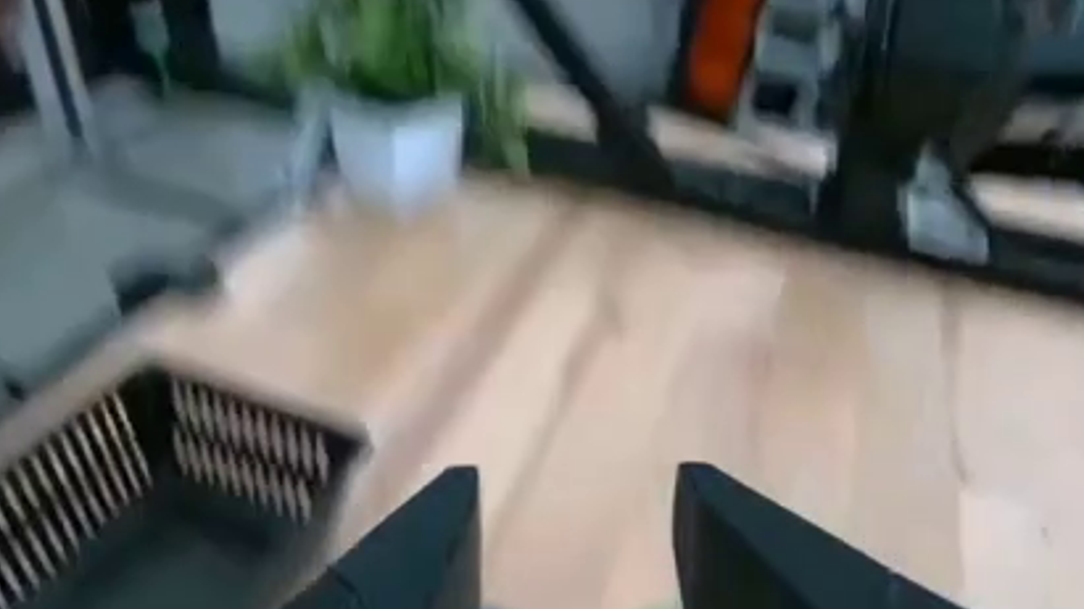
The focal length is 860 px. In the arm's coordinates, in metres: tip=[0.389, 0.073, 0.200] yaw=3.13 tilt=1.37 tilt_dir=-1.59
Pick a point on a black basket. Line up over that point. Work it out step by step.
Black basket: pixel (120, 554)
Spot straight below the gripper: below the image
Gap right in the image ≈ -0.148 m
Gap up in the image ≈ 0.159 m
Image right, in the arm's axes = (cos(yaw), sin(yaw)) = (cos(3.13), sin(3.13)) = (-1.000, 0.012)
Image up, in the arm's axes = (-sin(yaw), cos(yaw)) = (-0.012, -1.000)
Move = gap right × image right + gap up × image up = -0.148 × (-1.000, 0.012) + 0.159 × (-0.012, -1.000) = (0.146, -0.161) m
Target = tip + move = (0.389, 0.073) + (0.146, -0.161) = (0.535, -0.088) m
Length of the move = √(0.146² + (-0.161)²) = 0.217 m
Lined up before moving (within 0.02 m)? 0.217 ≥ 0.02, so no
